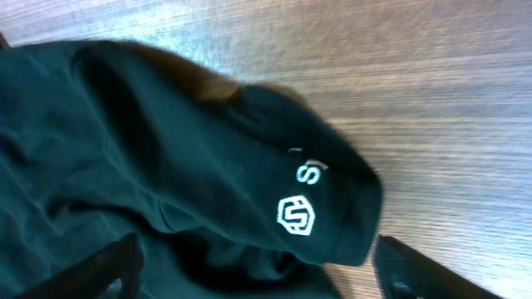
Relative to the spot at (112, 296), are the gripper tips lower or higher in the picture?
higher
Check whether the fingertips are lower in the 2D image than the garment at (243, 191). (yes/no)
yes
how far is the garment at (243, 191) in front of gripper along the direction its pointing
3.1 centimetres
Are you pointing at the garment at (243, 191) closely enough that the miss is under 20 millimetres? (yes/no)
yes
